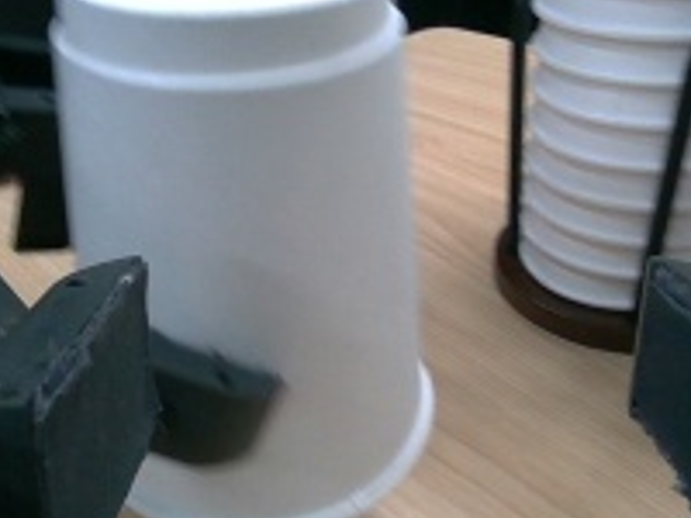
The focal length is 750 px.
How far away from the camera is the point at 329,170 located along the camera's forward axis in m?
0.14

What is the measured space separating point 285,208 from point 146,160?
26mm

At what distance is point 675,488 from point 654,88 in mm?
125

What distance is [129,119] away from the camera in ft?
0.42

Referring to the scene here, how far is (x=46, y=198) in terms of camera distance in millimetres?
201

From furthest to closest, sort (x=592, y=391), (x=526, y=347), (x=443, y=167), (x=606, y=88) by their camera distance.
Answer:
(x=443, y=167) → (x=526, y=347) → (x=592, y=391) → (x=606, y=88)

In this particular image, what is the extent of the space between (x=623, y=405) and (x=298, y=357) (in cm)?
16.0

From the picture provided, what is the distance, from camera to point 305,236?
0.14 metres

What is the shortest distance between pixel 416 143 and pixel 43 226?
28.9cm

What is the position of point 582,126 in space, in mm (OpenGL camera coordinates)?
(81, 46, -260)

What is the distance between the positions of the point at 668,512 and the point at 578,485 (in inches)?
1.03

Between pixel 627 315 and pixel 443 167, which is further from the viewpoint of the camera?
pixel 443 167

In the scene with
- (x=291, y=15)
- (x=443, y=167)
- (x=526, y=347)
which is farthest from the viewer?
(x=443, y=167)

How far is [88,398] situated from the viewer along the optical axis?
2.93 inches

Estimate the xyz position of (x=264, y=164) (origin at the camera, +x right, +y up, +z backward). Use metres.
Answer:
(-0.014, 0.017, -0.130)

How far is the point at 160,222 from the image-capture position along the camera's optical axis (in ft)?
0.44

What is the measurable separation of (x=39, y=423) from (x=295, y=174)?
0.254ft

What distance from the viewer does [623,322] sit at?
0.28 metres

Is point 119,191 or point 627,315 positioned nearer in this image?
point 119,191

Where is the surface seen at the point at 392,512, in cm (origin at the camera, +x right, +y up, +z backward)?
(1.4, -7.8, -23.2)

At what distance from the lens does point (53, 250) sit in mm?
214

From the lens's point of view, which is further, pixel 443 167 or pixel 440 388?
pixel 443 167

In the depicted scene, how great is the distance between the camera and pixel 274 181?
132 millimetres
